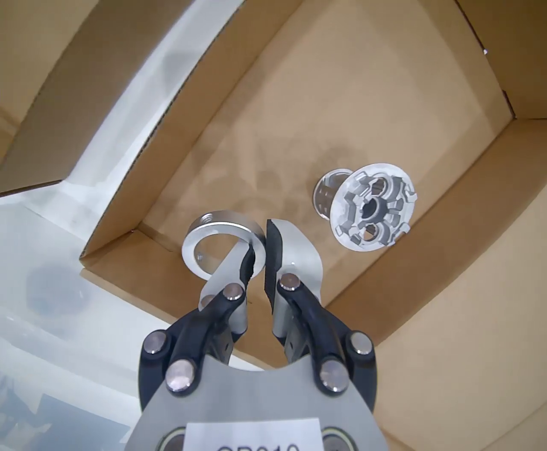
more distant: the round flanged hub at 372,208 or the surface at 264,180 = The surface at 264,180.
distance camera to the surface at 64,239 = 17.6 cm.
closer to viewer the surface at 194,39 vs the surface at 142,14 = The surface at 142,14.
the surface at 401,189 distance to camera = 12.9 cm.
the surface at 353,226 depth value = 13.3 cm.
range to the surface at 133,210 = 14.8 cm.
